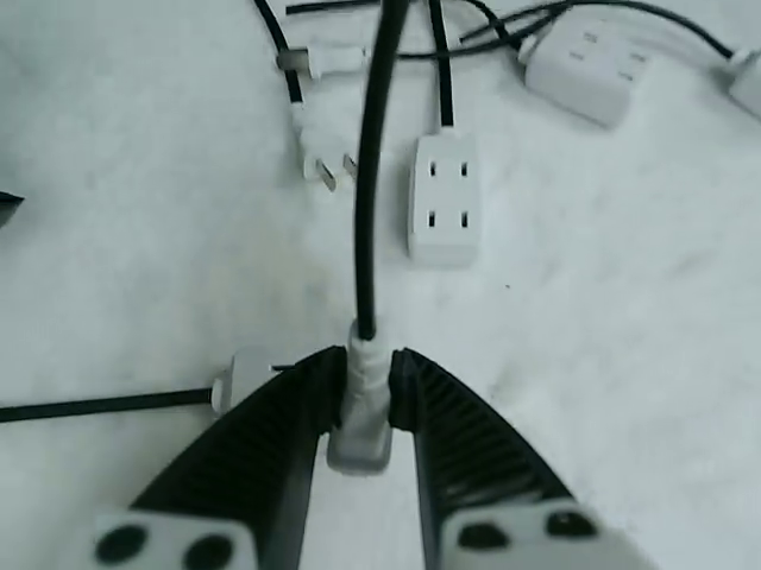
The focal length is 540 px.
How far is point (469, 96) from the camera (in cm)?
24.9
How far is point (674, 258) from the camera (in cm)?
21.1
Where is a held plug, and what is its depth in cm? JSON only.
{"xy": [359, 410], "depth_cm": 12.5}
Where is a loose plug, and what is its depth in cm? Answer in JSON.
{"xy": [325, 159], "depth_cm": 22.9}
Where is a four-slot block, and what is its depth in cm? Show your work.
Location: (444, 195)
Opposite edges: (409, 197), (479, 197)
Size in pixels = 479 - 409 = 70 px
Real size ≈ 2.7 cm
Distance = focal length · real size / size in pixels = 540 · 2.7 / 70 = 20.8 cm
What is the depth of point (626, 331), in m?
0.201
